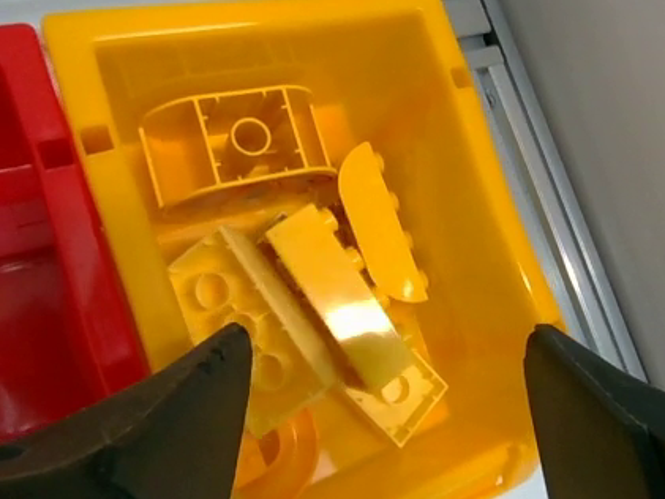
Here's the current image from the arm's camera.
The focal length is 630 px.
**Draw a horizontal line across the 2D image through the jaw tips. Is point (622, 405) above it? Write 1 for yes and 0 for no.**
0

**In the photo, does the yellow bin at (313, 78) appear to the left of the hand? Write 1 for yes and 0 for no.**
1

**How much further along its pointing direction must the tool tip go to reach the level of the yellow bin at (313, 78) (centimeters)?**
12.1

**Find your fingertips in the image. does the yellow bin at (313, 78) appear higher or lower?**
higher

